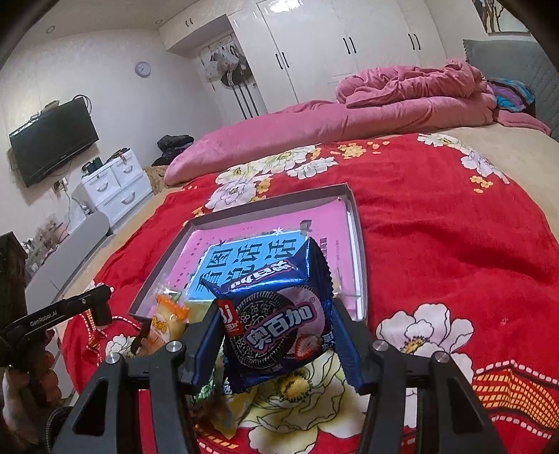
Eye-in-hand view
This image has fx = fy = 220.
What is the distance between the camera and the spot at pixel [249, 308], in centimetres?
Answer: 9.7cm from the camera.
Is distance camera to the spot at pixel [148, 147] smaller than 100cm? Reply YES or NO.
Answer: NO.
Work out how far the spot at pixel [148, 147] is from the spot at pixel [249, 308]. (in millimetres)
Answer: Looks like 2498mm.
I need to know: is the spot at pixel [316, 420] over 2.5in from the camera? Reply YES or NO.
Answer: YES.
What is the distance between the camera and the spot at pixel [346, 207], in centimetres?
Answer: 30.4cm, roughly.
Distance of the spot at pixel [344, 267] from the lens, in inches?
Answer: It's about 9.0in away.
